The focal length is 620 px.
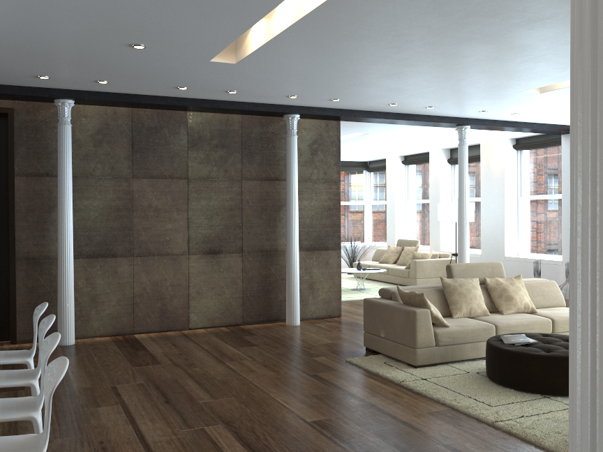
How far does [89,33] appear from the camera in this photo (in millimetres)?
4934

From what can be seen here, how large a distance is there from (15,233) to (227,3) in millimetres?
4494

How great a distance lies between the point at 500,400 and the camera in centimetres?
501

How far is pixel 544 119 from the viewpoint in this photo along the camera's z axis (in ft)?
32.1

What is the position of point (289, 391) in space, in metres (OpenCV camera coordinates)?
(-0.11, 1.43, 5.35)

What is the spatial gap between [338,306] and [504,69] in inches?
167

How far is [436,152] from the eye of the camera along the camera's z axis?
14.1m

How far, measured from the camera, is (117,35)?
4999mm

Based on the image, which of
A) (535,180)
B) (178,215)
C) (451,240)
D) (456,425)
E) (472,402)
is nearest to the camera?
(456,425)

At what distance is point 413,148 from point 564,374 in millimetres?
9336

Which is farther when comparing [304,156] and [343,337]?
[304,156]

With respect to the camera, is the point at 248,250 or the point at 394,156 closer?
the point at 248,250

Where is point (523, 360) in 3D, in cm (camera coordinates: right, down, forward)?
(185, 113, 522)

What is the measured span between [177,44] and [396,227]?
11.2 metres

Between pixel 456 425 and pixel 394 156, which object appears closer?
pixel 456 425

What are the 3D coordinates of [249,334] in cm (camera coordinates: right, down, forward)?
(-66, 138, 790)

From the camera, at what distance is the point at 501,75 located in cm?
662

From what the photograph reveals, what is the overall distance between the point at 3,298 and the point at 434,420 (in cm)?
546

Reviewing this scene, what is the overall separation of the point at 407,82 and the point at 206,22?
295 centimetres

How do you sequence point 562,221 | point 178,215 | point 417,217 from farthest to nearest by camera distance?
point 417,217
point 562,221
point 178,215

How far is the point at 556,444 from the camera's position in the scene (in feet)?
13.3

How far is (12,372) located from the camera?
4314mm

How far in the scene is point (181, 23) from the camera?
4.71m
